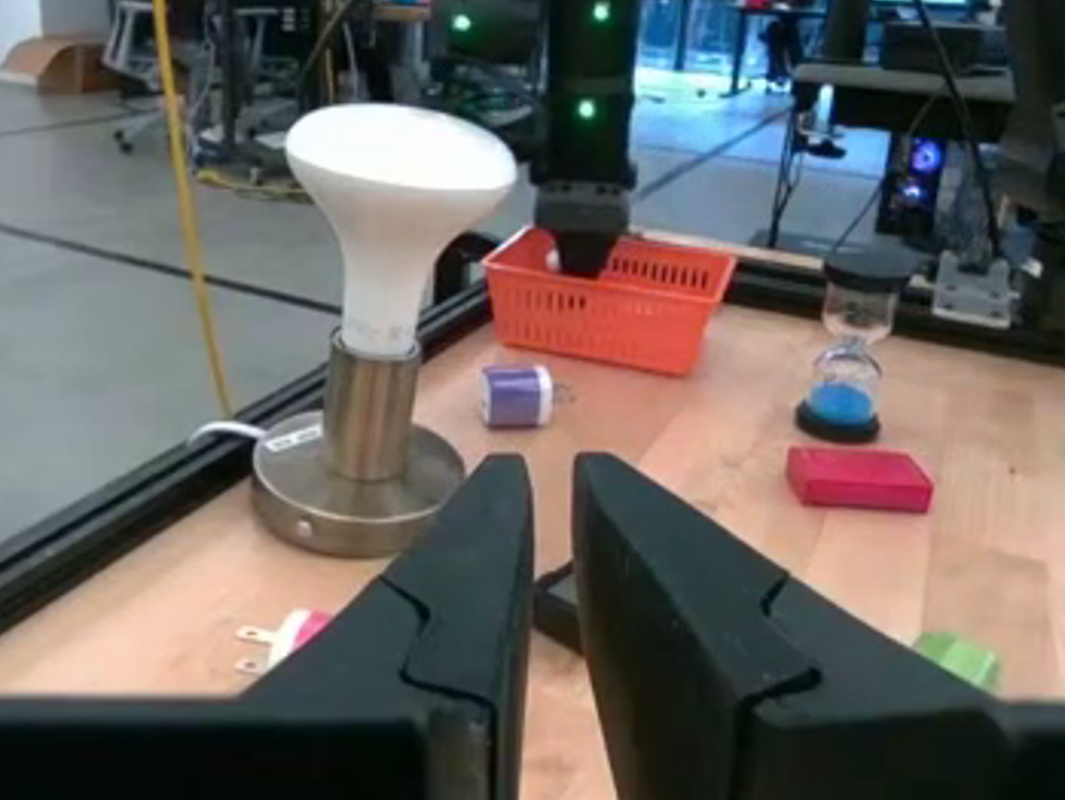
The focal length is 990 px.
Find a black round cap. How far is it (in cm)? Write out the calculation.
Location: (868, 270)
Edge pixels: (825, 270), (916, 270)
Span in pixels = 916 - 825 = 91 px
Real span ≈ 4.7 cm
Distance from the camera = focal length × real span / span in pixels = 990 × 4.7 / 91 = 51.1 cm
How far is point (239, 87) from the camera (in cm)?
430.4
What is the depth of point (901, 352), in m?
0.68
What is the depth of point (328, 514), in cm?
41.5
